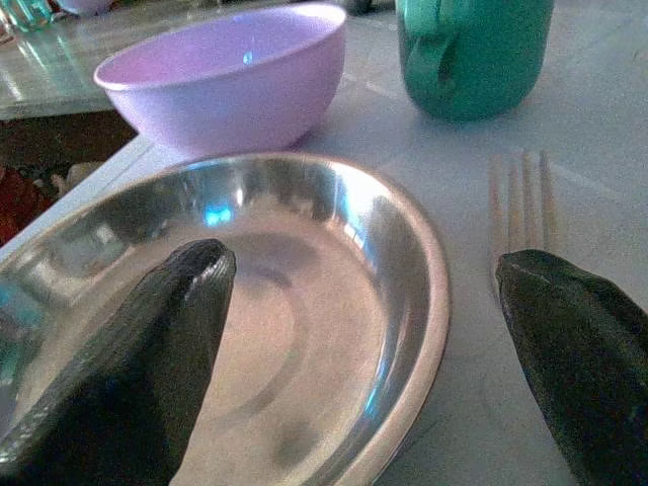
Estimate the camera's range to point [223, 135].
It's 20.0 centimeters away.
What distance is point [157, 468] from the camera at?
Approximately 6.3 centimeters.
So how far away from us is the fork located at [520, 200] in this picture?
The camera is 17.2 centimeters from the fork located at [520, 200].
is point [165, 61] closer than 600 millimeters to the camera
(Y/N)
Y.
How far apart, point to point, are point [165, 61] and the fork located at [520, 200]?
It's about 23.0 centimeters.
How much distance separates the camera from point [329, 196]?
Looks like 16.4 centimeters.
